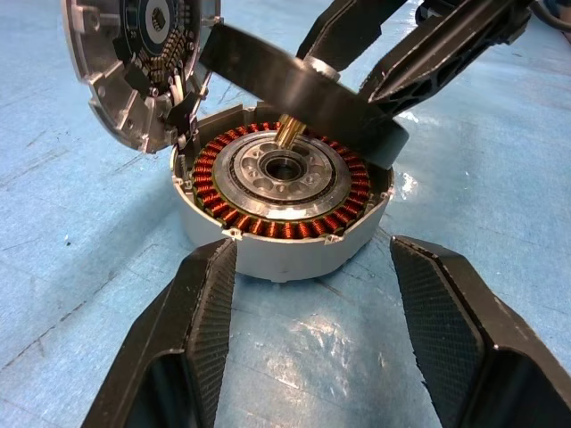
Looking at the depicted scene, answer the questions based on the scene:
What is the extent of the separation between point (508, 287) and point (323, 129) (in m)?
0.118

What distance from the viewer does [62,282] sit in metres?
0.138

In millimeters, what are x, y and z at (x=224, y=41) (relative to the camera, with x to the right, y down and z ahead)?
(-18, -52, 103)

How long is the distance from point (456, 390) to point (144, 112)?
0.113 metres

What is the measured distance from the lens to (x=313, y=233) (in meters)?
0.129

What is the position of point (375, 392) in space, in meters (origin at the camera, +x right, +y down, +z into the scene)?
(0.030, 0.060, 0.119)

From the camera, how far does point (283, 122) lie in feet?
0.478

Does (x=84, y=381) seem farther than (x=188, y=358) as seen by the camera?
Yes

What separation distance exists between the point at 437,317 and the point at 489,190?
6.30 inches

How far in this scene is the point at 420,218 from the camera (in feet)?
0.599

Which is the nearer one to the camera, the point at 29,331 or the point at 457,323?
the point at 457,323

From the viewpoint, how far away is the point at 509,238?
17.9 centimetres

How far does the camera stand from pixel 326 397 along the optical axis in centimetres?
11.7

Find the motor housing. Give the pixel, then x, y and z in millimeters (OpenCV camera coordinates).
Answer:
[285,253], at (0, 12, 122)

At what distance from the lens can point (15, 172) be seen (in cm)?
18.3

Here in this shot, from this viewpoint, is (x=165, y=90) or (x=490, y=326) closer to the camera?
(x=490, y=326)

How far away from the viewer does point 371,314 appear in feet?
0.456

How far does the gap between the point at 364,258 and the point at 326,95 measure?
8.3 cm
